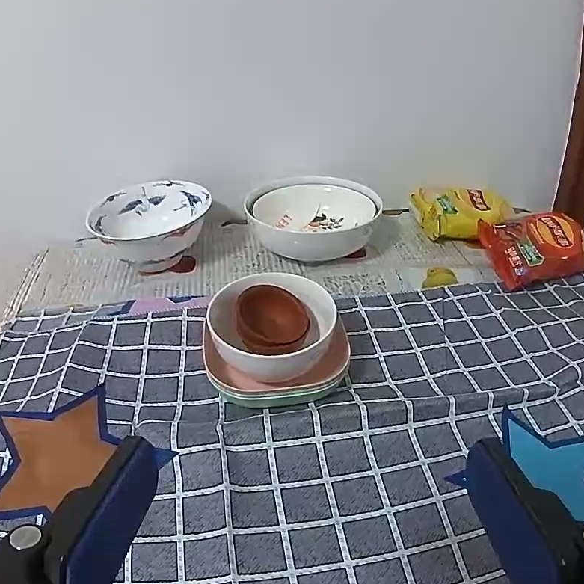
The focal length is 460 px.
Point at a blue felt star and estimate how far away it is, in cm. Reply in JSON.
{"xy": [562, 467], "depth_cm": 36.7}
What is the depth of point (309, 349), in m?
0.395
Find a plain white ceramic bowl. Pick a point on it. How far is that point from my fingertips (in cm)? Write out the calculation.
Where the fingertips would meet: at (310, 441), depth ≈ 13.1 cm
Plain white ceramic bowl: at (221, 312), depth ≈ 43.9 cm
Forward = object depth - fingertip depth = 43.9 - 13.1 = 30.8 cm
Right of the fingertips ≈ -8.6 cm
Down from the fingertips ≈ -4.3 cm
Distance = √(forward² + right² + down²) = √(30.8² + (-8.6)² + (-4.3)²) = 32.3 cm
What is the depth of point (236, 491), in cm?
35.4
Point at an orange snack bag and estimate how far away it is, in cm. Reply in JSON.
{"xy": [533, 248], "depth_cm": 58.4}
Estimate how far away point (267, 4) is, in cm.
54.5
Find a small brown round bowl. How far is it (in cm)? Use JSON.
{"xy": [271, 318], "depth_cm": 45.5}
